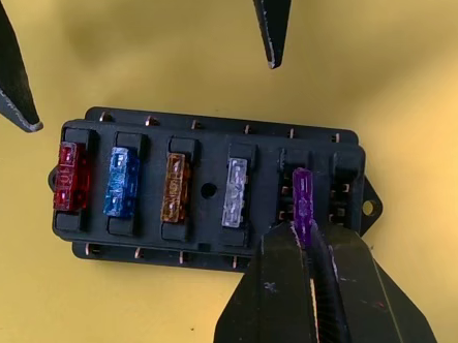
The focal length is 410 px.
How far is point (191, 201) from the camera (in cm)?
12.6
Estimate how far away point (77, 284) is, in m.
0.145
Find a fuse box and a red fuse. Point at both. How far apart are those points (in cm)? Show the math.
Fuse box: pixel (186, 190), depth ≈ 12.4 cm
Red fuse: pixel (71, 189), depth ≈ 12.1 cm
Difference across the image ≈ 3.4 cm
Depth difference = 12.4 − 12.1 = 0.3 cm
Distance = √(difference across the image² + depth difference²) = √(3.4² + 0.3²) = 3.4 cm
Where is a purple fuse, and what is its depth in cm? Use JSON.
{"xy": [303, 177], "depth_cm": 11.2}
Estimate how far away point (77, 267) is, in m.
0.145
